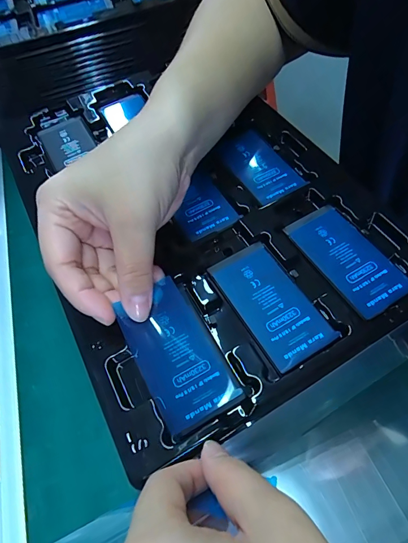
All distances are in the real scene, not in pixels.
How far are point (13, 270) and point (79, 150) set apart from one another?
0.130 meters

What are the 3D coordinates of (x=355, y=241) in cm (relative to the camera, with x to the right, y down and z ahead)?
(10.5, -2.1, 24.1)

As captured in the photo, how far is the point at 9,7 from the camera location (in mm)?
422

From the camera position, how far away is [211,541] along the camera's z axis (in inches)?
4.40

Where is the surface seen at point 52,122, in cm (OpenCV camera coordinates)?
(-14.3, -14.3, 34.0)

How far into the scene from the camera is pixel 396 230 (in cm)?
23.6

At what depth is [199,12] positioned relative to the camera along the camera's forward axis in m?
0.293

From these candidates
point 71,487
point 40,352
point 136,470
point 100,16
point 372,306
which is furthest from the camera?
point 100,16

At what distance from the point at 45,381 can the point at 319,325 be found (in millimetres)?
216

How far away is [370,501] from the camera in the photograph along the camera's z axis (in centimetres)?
22.6

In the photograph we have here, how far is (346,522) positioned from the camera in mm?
221

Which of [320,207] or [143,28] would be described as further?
[143,28]

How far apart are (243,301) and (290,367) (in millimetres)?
50

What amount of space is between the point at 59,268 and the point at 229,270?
107 millimetres

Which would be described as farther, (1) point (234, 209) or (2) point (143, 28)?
(2) point (143, 28)

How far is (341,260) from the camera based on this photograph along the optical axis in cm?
23.5

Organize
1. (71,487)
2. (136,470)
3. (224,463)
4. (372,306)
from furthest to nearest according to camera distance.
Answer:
(71,487), (372,306), (136,470), (224,463)

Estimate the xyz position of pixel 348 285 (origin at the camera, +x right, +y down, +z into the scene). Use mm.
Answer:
(94, 9, 225)

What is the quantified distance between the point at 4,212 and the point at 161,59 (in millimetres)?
253

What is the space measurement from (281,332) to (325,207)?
0.106 meters

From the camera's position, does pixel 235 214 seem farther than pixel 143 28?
No

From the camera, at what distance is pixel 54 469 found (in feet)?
0.832

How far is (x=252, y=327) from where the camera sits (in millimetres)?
219
